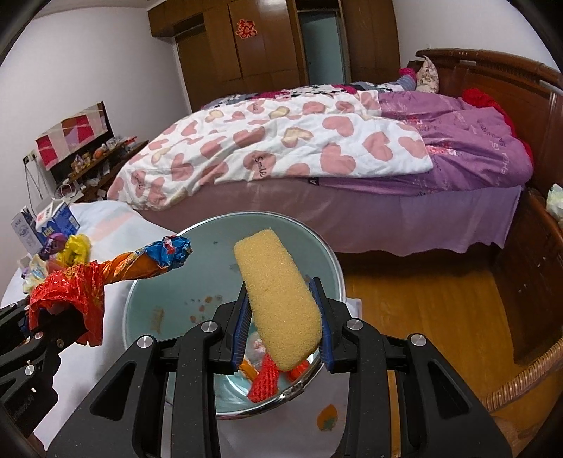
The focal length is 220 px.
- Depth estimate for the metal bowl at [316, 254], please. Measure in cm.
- It's 21.2 cm away.
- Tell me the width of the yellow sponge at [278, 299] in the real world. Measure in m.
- Best guess: 0.029 m.
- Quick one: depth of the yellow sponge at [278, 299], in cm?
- Somewhere near 9.6 cm.
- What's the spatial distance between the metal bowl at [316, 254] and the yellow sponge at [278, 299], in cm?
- The distance is about 12.2 cm.
